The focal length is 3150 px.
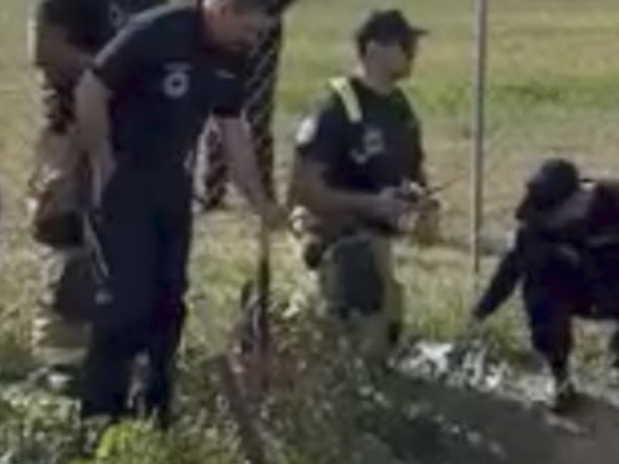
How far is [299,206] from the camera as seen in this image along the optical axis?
32.8ft

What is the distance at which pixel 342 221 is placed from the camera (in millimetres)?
9894

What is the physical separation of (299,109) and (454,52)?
5625 millimetres

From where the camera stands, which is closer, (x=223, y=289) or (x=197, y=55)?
(x=197, y=55)

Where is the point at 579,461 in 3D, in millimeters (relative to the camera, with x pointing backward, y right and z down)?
(-9875, 848, 723)

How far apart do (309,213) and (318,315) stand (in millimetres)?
1662

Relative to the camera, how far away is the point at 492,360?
10434 mm

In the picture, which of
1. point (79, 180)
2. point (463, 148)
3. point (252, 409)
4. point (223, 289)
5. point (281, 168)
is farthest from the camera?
point (463, 148)

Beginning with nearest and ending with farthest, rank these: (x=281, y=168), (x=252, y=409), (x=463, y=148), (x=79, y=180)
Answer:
(x=252, y=409) → (x=79, y=180) → (x=281, y=168) → (x=463, y=148)

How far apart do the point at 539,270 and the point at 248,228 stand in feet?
10.1

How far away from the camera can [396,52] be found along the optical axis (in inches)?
389

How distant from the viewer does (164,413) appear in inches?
337

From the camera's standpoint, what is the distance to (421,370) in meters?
10.1

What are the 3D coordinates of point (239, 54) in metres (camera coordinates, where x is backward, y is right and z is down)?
(-8.62, -0.19, -0.49)

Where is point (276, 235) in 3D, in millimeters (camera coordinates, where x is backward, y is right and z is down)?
(-11144, -118, 13)

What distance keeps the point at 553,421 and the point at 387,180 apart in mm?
934

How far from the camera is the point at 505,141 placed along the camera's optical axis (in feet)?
61.8

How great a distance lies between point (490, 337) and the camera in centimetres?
1058

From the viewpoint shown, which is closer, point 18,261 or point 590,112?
point 18,261

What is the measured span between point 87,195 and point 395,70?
4.25 feet

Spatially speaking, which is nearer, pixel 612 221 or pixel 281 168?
pixel 612 221

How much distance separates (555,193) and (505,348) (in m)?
0.74

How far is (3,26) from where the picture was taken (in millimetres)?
22748
